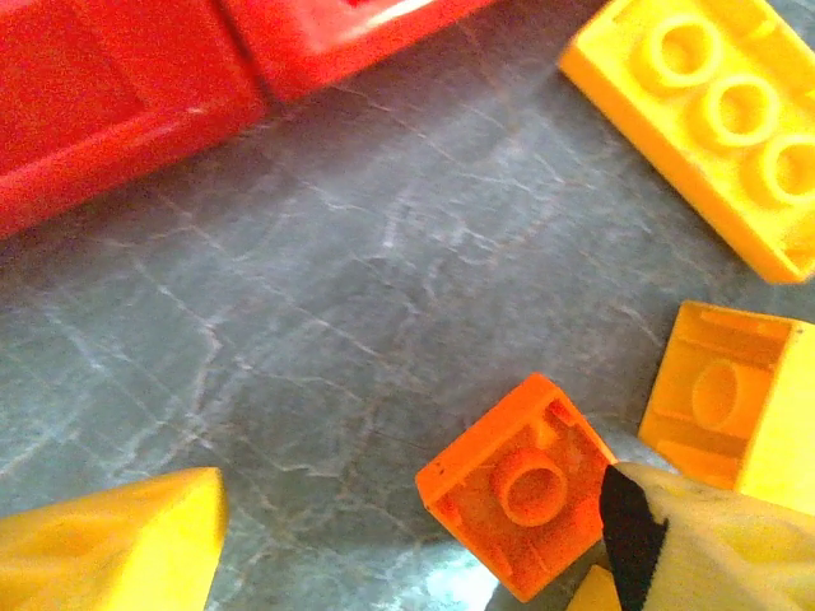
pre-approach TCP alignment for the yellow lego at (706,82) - 5.8 centimetres to the right, then 6.9 centimetres up.
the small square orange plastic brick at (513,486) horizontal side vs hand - Right.
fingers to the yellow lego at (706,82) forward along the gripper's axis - 3.8 centimetres.
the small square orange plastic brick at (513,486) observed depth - 9.5 centimetres.
